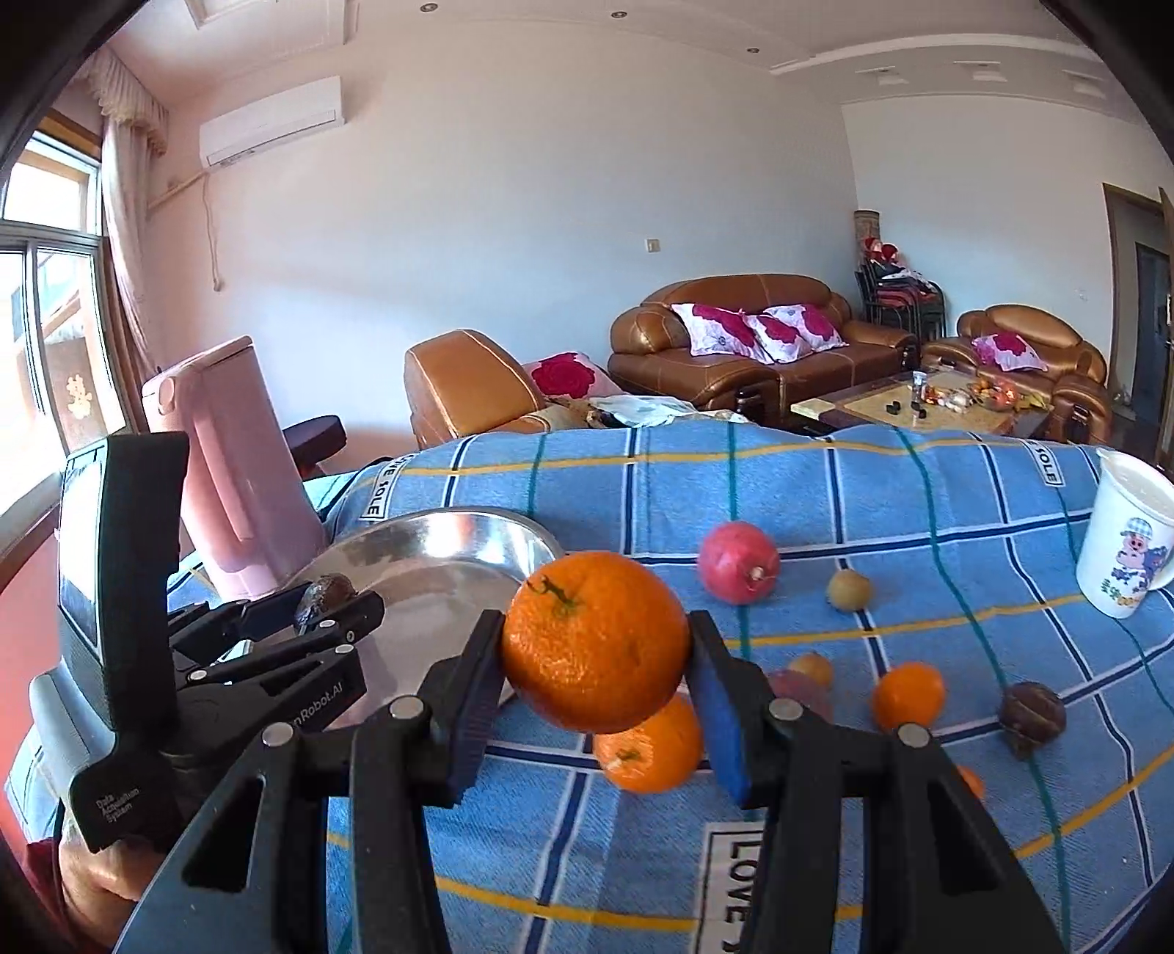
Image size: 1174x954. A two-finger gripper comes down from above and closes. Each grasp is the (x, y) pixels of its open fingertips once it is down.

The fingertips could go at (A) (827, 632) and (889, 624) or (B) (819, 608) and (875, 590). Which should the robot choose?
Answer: B

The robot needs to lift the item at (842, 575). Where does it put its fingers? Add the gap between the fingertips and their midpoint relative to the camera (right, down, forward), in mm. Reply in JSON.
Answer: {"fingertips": [[804, 585], [892, 613]], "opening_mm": 62, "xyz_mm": [158, 58, 242]}

